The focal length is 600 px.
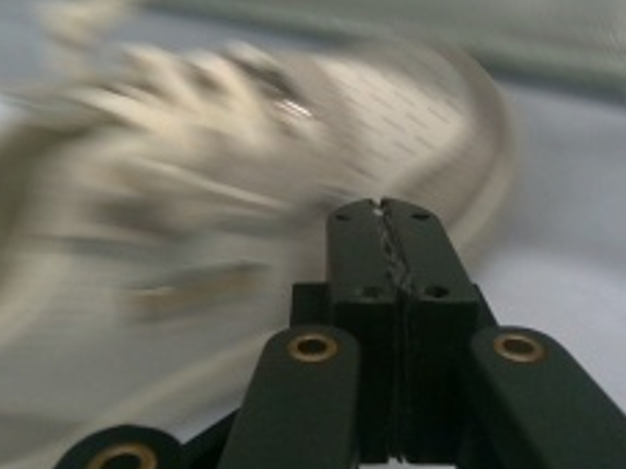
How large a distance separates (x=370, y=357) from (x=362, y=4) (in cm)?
18.3

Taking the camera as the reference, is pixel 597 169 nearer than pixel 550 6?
Yes

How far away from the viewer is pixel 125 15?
10.05 inches

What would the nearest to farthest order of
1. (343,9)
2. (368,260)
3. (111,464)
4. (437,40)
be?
(111,464), (368,260), (437,40), (343,9)

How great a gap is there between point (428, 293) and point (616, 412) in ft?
0.086

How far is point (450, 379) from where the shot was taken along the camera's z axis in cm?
7.5

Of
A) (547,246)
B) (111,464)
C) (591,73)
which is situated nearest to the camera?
(111,464)

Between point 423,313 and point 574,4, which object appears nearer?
point 423,313

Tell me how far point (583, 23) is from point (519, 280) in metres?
0.106

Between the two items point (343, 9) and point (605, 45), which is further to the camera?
point (343, 9)

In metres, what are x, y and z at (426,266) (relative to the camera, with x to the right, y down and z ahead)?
(0.016, 0.004, 0.082)

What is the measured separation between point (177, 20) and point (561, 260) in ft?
0.586

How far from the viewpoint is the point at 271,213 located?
0.107 m

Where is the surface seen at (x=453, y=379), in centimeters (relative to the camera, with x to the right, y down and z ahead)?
(1.8, 1.8, 7.5)

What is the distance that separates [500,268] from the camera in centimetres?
15.1

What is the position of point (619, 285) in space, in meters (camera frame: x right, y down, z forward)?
(0.074, 0.012, 0.143)

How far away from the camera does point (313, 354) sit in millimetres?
72

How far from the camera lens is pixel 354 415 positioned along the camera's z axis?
0.198ft

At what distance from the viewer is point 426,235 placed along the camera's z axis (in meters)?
0.090

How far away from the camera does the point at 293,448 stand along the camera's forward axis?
2.21 inches

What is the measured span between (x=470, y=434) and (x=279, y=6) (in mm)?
198

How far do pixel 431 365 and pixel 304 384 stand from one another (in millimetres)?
19

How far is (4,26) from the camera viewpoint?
267 millimetres
